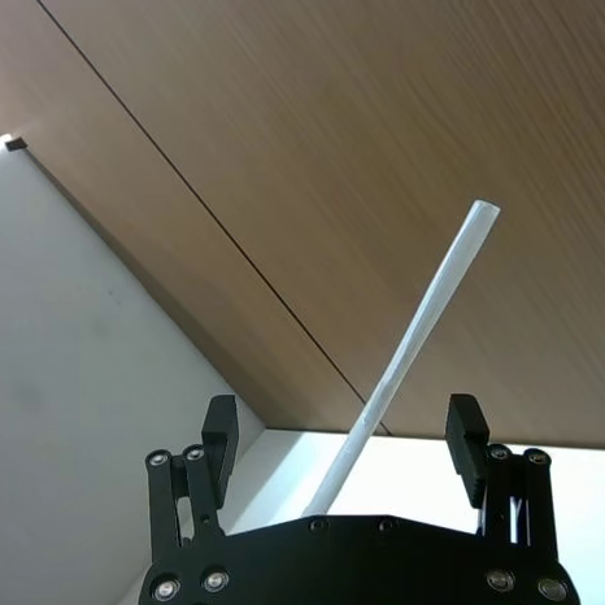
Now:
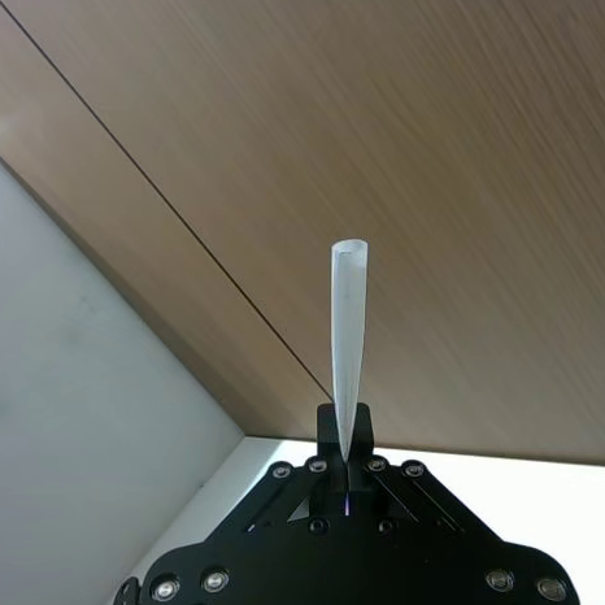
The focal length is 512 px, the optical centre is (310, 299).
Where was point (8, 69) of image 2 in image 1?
[45, 69]
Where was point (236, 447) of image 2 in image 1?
[256, 440]
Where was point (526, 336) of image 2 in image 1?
[549, 324]
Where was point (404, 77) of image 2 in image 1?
[436, 74]
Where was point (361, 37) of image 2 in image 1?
[395, 36]
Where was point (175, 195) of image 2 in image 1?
[206, 189]
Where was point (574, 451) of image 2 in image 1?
[594, 437]
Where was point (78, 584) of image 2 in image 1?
[105, 568]
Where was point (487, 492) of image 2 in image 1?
hidden
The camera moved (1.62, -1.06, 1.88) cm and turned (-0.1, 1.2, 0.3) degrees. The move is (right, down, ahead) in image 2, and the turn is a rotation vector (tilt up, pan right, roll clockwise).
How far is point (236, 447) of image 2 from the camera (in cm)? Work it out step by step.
Match in image 1: (256, 440)
Lens distortion: small
With the camera's turn undone = (256, 440) rotated by (0.1, -1.2, -0.3) degrees = (246, 440)
Disparity in x = 246 − 236 = 10 px
Pixels from centre = 246 − 310 = -64 px
Depth = (focal length × move right − pixels from centre × move ahead) ÷ disparity = (512 × 1.62 − (-64) × 1.88) ÷ 10 = (829.44 − (-120.32)) ÷ 10 = 949.76 ÷ 10 = 95.0 cm
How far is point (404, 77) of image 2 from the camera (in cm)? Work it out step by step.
Match in image 1: (436, 74)
Lens distortion: small
With the camera's turn undone = (436, 74) rotated by (0.1, -1.2, -0.3) degrees = (424, 73)
Disparity in x = 424 − 404 = 20 px
Pixels from centre = 424 − 310 = 114 px
Depth = (focal length × move right − pixels from centre × move ahead) ÷ disparity = (512 × 1.62 − 114 × 1.88) ÷ 20 = (829.44 − 214.32) ÷ 20 = 615.12 ÷ 20 = 30.8 cm
